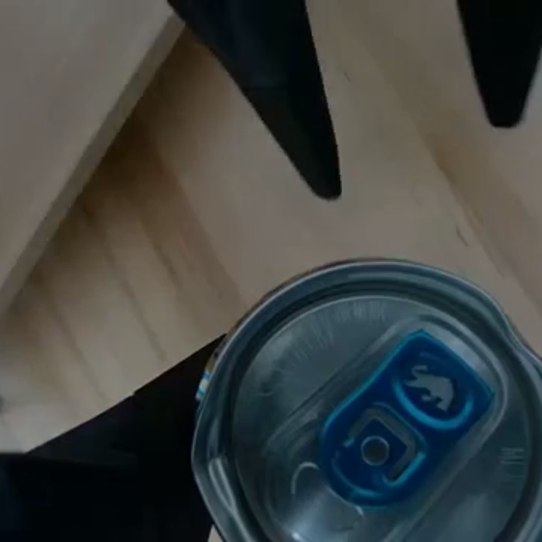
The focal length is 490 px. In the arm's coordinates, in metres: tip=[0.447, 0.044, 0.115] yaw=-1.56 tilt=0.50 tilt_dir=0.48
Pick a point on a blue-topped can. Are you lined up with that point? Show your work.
Blue-topped can: at (383, 434)
Where the gripper would land: (359, 360)
Offset right in the image ≈ 0.010 m
Offset up in the image ≈ -0.005 m
Image right, in the arm's axes = (cos(yaw), sin(yaw)) = (cos(-1.56), sin(-1.56)) = (0.011, -1.000)
Image up, in the arm's axes = (-sin(yaw), cos(yaw)) = (1.000, 0.011)
Move = offset right × image right + offset up × image up = 0.010 × (0.011, -1.000) + (-0.005) × (1.000, 0.011) = (-0.005, -0.010) m
Target = tip + move = (0.447, 0.044) + (-0.005, -0.010) = (0.442, 0.034) m
Distance to move = √((-0.005)² + (-0.010)²) = 0.011 m
Lined up (within 0.02 m)? 0.011 < 0.02, so yes
